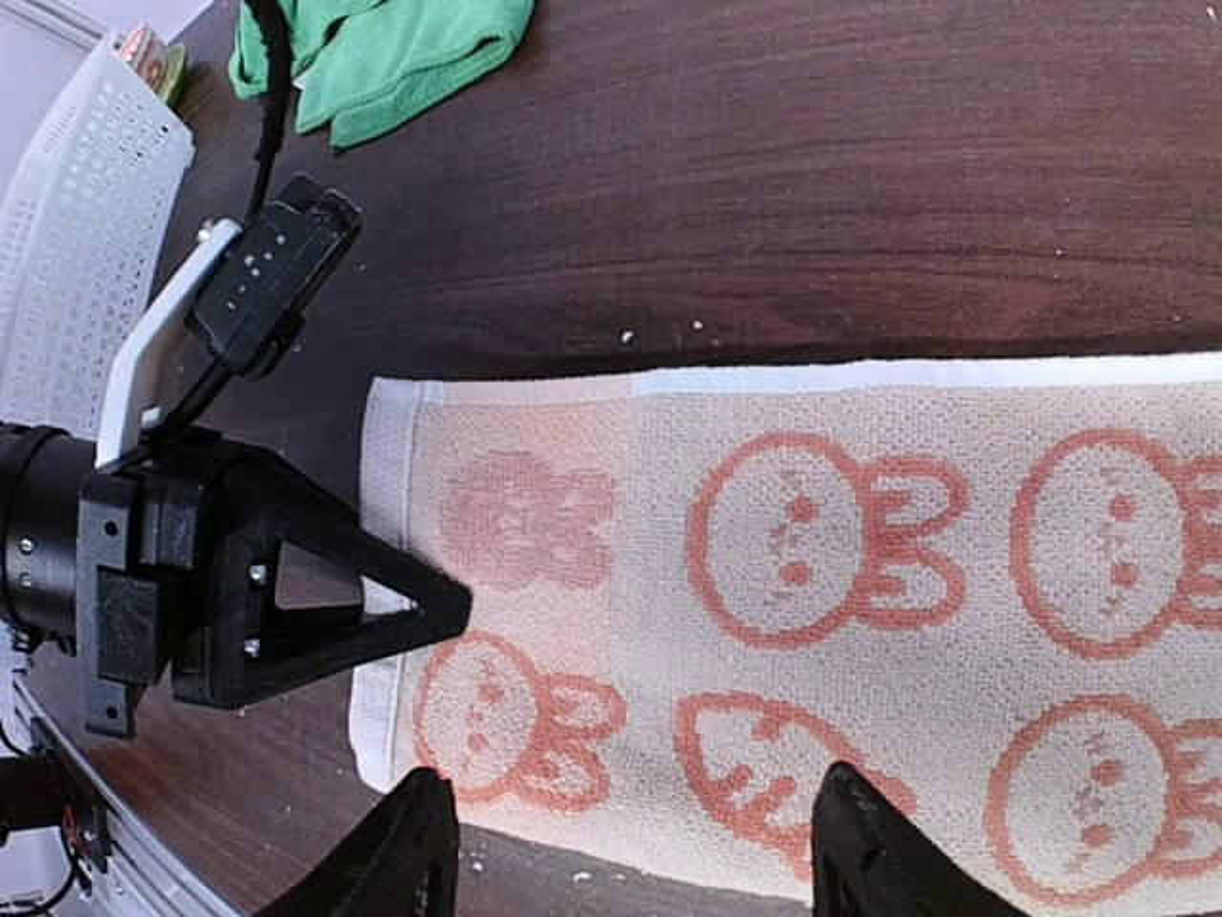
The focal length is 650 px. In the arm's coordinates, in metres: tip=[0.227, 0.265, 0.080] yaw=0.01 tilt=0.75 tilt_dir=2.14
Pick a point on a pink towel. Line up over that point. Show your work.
Pink towel: at (930, 574)
Spot straight below the gripper: (740, 725)
Offset right in the image: about 0.045 m
Offset up in the image: about 0.034 m
Image right, in the arm's axes = (cos(yaw), sin(yaw)) = (cos(0.01), sin(0.01)) = (1.000, 0.010)
Image up, in the arm's axes = (-sin(yaw), cos(yaw)) = (-0.010, 1.000)
Move = offset right * image right + offset up * image up = 0.045 * (1.000, 0.010) + 0.034 * (-0.010, 1.000) = (0.045, 0.034) m
Target = tip + move = (0.227, 0.265) + (0.045, 0.034) = (0.272, 0.299) m
Distance to move = sqrt(0.045^2 + 0.034^2) = 0.056 m
Lined up before moving (within 0.02 m)? 0.056 >= 0.02, so no
